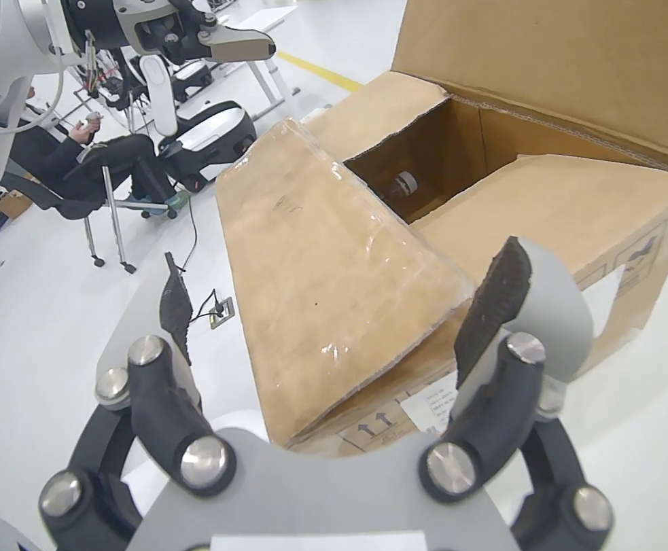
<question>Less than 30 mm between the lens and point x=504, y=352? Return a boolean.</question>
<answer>false</answer>
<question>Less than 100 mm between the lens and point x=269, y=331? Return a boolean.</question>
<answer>false</answer>
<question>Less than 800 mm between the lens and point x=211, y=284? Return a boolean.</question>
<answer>false</answer>
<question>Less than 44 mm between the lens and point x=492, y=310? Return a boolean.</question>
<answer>false</answer>
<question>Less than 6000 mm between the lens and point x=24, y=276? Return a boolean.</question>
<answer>true</answer>
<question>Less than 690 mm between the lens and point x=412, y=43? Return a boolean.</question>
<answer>true</answer>
